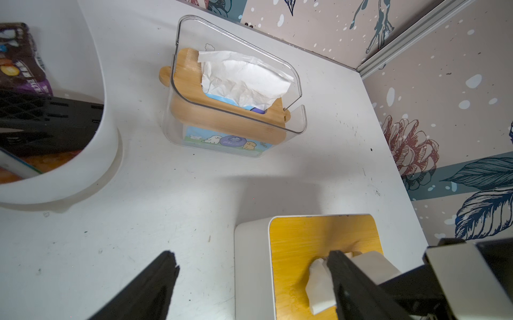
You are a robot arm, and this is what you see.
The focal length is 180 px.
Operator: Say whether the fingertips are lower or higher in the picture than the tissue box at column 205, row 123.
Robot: lower
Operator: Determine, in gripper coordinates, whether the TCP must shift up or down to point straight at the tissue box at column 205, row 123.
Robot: up
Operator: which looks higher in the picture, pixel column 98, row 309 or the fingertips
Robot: the fingertips
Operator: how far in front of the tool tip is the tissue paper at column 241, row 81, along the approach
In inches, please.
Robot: 7in
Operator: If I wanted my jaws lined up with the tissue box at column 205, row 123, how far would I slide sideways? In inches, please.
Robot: 2in left
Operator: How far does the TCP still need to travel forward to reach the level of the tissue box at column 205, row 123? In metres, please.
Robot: 0.15m
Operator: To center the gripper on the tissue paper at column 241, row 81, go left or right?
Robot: left
